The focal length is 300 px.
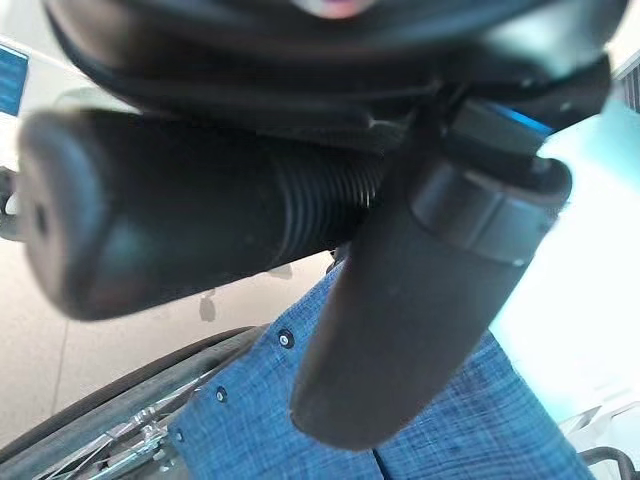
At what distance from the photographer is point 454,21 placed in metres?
0.040

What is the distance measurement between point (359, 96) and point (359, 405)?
61 mm

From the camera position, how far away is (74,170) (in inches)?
1.55

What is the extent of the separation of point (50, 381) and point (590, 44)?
2.781 ft

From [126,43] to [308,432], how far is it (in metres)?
0.084

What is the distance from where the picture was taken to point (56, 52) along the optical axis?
448 mm

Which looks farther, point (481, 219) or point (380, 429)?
point (380, 429)

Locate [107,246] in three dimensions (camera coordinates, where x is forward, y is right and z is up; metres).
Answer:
(0.041, -0.031, 0.001)

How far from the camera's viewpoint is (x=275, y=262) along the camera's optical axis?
0.205 ft

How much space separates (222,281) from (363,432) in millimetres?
47

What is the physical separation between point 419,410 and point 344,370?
0.061 ft

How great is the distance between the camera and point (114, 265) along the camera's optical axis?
4.2cm

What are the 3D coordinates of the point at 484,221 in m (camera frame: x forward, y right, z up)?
(0.048, 0.024, 0.005)

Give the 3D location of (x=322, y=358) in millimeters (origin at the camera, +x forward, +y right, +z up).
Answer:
(68, -3, -24)

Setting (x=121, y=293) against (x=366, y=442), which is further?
(x=366, y=442)

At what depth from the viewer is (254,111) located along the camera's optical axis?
0.162 ft

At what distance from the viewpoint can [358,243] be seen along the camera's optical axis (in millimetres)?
62

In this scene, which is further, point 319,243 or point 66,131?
point 319,243

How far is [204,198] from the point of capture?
48mm

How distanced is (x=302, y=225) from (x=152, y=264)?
27 millimetres

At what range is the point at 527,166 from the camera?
5.0 centimetres
